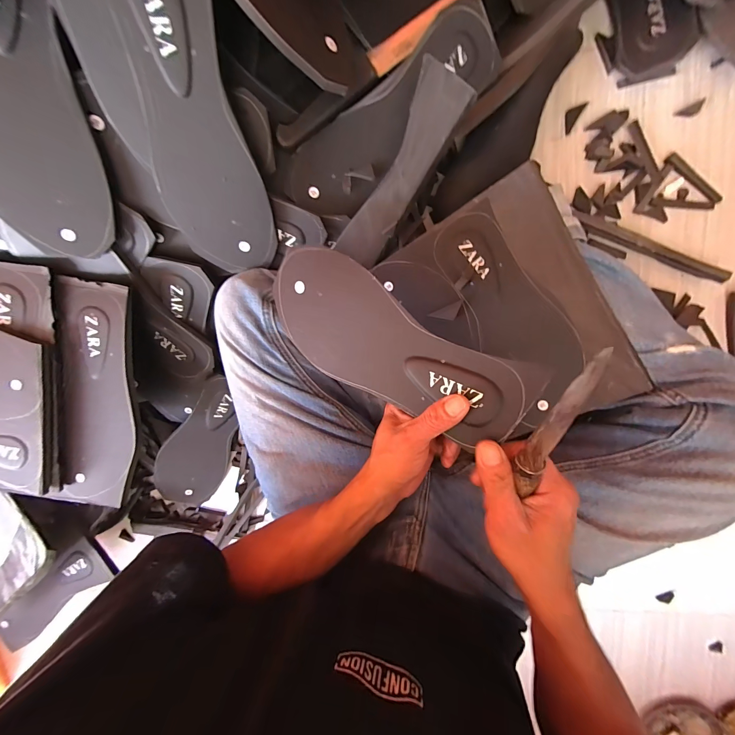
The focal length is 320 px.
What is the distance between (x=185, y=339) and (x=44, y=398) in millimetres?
154

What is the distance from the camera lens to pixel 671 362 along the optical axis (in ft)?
1.060

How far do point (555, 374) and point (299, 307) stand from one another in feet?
0.934

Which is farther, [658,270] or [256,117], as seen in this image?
[658,270]

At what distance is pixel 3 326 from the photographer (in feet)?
1.133

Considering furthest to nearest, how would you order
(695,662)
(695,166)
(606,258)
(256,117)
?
(695,662) > (695,166) > (606,258) > (256,117)

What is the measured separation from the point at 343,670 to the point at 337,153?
456 millimetres

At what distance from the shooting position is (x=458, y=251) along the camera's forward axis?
35.9 cm

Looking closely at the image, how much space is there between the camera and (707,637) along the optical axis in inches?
19.42

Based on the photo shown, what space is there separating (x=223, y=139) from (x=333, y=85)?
0.113 m

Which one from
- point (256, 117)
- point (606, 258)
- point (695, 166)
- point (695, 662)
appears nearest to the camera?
point (256, 117)

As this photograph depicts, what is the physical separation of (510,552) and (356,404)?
231 mm

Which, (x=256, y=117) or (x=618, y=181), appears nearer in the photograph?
(x=256, y=117)

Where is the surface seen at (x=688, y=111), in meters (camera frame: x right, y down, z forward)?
(0.392, -0.313, 0.391)

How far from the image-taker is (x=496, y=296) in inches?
14.10

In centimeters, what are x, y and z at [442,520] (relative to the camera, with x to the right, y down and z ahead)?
(8.7, 17.7, 37.1)

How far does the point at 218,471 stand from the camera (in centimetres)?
52.6

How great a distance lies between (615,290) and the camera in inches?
13.85

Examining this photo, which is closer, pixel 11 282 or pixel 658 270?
pixel 11 282

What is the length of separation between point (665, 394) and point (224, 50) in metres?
0.537

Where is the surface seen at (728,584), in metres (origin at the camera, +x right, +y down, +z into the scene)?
(0.539, 0.324, 0.478)

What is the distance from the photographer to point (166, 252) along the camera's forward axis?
37.6cm

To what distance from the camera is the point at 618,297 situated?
348 millimetres
